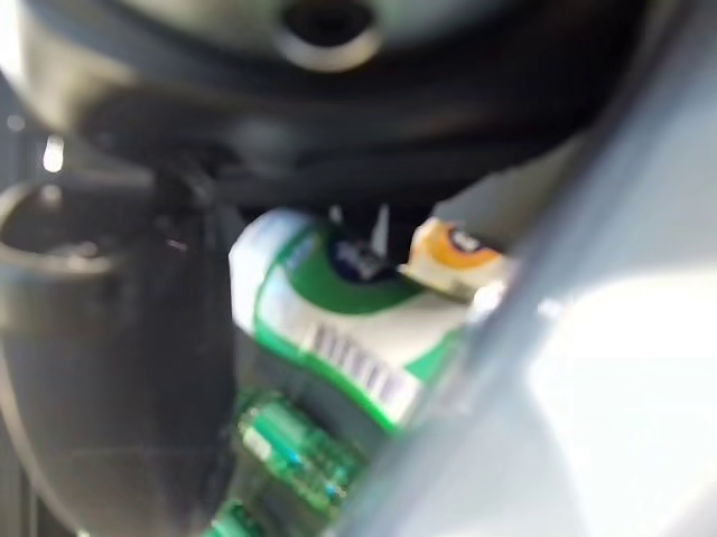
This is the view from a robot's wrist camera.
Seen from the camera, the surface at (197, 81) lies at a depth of 49mm.
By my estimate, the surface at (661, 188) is 57mm from the camera.
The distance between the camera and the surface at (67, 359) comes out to 49mm.
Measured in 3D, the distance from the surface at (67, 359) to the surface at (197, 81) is 45mm.
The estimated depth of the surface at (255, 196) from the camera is 65mm.
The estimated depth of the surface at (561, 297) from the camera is 57mm.
